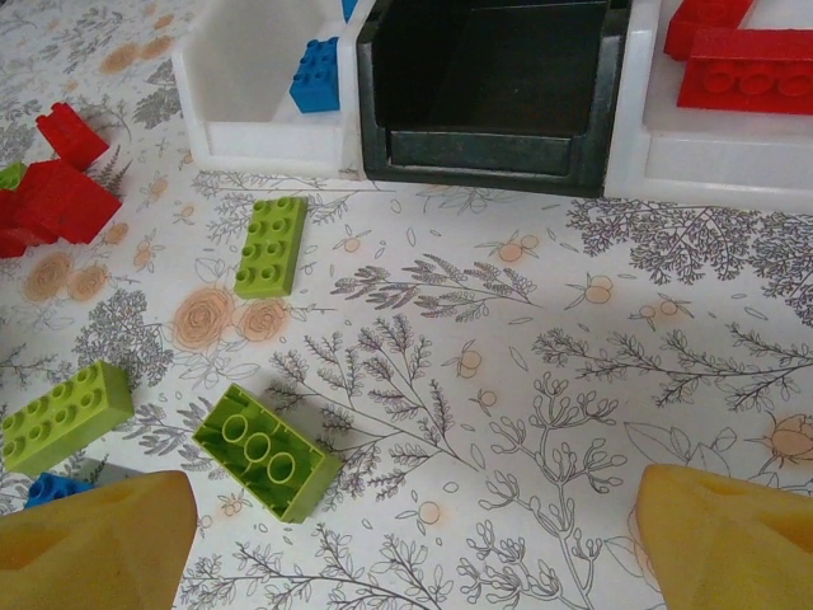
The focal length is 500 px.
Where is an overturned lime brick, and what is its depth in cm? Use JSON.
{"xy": [267, 451], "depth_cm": 21.7}
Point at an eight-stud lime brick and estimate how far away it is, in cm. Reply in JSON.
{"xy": [271, 245], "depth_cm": 28.3}
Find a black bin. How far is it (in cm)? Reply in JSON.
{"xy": [496, 153], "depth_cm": 23.7}
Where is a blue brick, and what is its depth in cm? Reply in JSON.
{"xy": [318, 74], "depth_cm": 32.1}
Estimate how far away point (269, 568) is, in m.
0.216
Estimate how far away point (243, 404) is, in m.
0.243
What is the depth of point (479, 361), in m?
0.232
